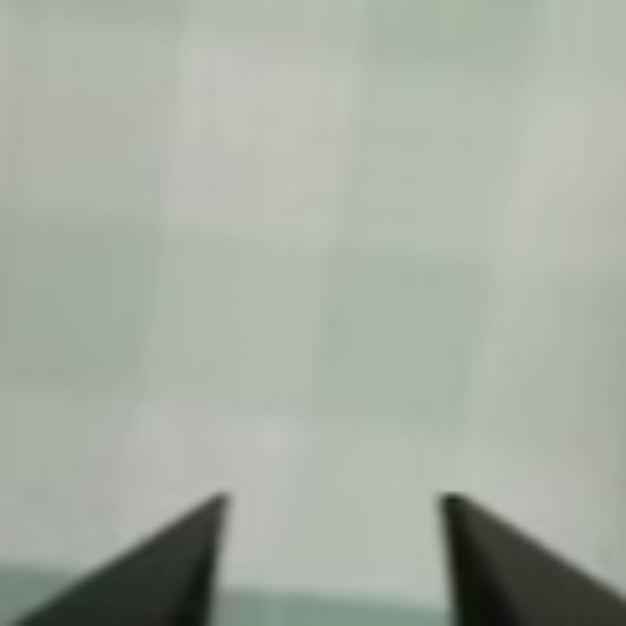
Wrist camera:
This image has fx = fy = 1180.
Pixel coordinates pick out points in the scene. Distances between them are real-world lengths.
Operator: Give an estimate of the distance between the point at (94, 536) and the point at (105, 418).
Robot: 3.1 cm
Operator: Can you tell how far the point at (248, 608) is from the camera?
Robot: 30.6 cm
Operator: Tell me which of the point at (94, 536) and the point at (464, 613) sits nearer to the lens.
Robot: the point at (464, 613)
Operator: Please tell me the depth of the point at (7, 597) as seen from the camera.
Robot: 29.9 cm
